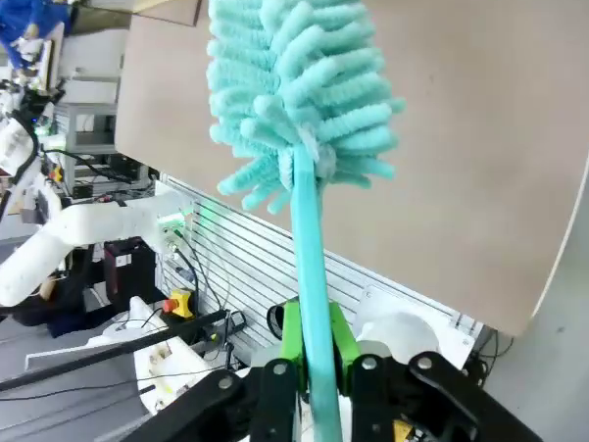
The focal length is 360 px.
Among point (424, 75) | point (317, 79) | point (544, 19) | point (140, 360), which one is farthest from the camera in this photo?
point (140, 360)

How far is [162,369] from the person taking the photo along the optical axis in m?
1.06

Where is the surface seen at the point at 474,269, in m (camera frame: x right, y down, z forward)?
(0.233, 0.061, 0.413)

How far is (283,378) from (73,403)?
3.47m

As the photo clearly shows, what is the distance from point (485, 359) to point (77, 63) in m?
3.87

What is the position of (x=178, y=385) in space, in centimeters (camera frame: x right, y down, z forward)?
(-37.7, 53.2, 101.8)

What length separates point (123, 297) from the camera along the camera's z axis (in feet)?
7.23

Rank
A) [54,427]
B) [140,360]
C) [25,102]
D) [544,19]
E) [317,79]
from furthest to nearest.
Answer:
[54,427] → [140,360] → [25,102] → [544,19] → [317,79]

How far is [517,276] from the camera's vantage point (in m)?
0.38

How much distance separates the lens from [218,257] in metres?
0.98

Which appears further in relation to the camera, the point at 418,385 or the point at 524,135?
the point at 524,135

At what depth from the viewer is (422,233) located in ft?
1.49

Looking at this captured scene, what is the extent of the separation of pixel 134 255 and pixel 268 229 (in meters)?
1.70

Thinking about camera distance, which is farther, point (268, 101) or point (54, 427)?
point (54, 427)

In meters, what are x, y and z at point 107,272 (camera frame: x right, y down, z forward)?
(-1.318, 0.360, 2.229)

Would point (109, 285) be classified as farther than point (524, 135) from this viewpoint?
Yes

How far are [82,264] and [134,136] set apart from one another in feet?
5.82

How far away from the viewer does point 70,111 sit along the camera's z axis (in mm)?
1877

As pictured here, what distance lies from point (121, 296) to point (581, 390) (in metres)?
2.63

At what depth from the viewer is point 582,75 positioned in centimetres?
28.6

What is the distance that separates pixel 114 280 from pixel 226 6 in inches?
94.04

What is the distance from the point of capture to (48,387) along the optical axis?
2.47 meters

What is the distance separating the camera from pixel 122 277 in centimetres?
216.5
